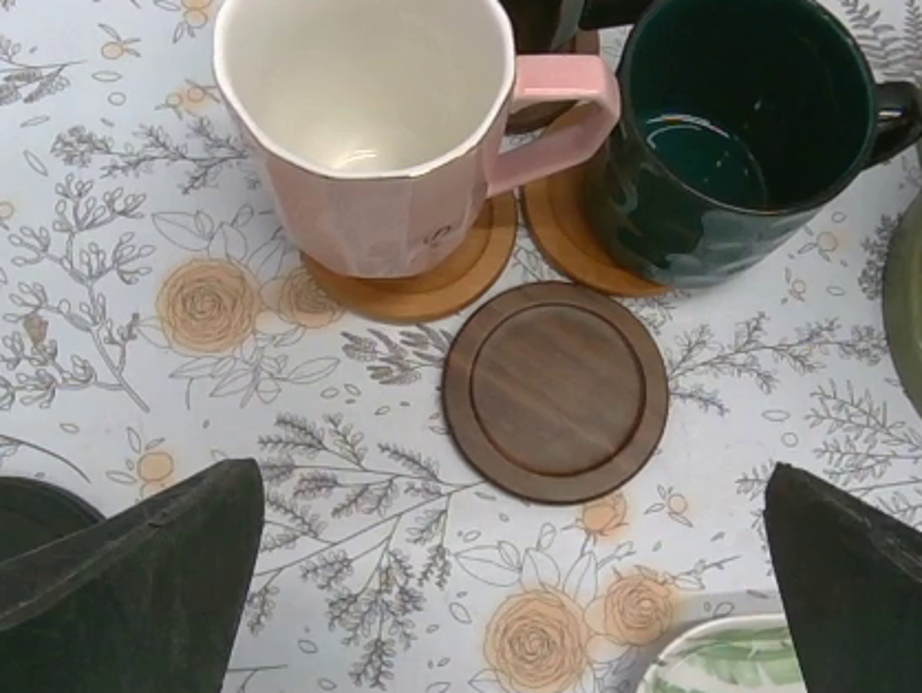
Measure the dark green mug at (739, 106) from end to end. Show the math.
Physical size ~ 11.1 cm
Endpoints: (590, 220), (843, 27)
Apparent size = sqrt((843 - 590)**2 + (220 - 27)**2) = 318 px
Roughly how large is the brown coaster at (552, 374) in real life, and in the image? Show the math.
Physical size ~ 8.8 cm
Endpoints: (444, 392), (667, 392)
Apparent size = 667 - 444 = 223 px
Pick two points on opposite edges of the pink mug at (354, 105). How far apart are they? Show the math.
Physical size ~ 8.2 cm
Endpoints: (265, 168), (500, 4)
Apparent size = sqrt((500 - 265)**2 + (168 - 4)**2) = 287 px
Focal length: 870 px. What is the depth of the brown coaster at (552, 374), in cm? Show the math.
Distance from the camera = focal length * physical size / apparent size = 870 * 8.8 / 223 = 34.3 cm
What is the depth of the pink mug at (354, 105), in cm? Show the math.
Distance from the camera = focal length * physical size / apparent size = 870 * 8.2 / 287 = 24.9 cm
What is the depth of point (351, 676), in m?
0.313
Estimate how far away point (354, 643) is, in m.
0.316
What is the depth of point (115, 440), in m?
0.324
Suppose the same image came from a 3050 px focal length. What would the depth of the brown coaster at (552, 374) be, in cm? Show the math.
Distance from the camera = focal length * physical size / apparent size = 3050 * 8.8 / 223 = 120.4 cm
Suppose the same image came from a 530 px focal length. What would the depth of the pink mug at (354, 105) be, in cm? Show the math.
Distance from the camera = focal length * physical size / apparent size = 530 * 8.2 / 287 = 15.1 cm
